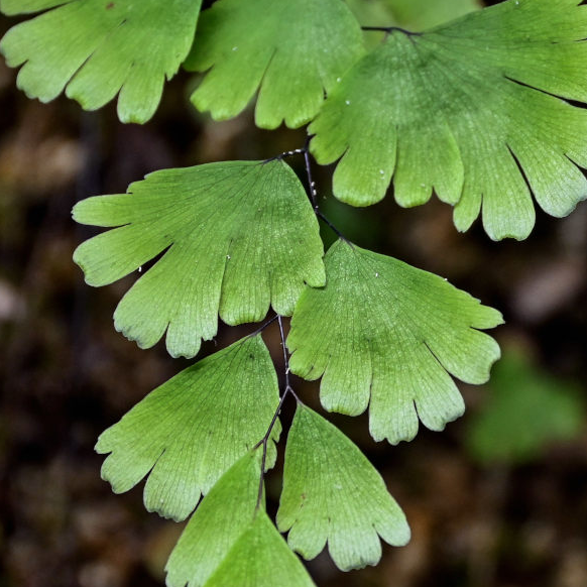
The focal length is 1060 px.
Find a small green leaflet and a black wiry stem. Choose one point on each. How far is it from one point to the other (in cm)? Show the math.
Small green leaflet: pixel (479, 114), depth ≈ 8.1 cm
Black wiry stem: pixel (276, 415), depth ≈ 8.3 cm
Gap across the image ≈ 2.8 cm
Depth gap = 8.3 - 8.1 = 0.2 cm
Total distance = √(gap across the image² + depth gap²) = √(2.8² + 0.2²) = 2.8 cm
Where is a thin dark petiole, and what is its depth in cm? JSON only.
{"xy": [315, 196], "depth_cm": 8.6}
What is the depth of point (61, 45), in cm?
8.6
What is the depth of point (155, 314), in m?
0.081
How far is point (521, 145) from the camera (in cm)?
8.0
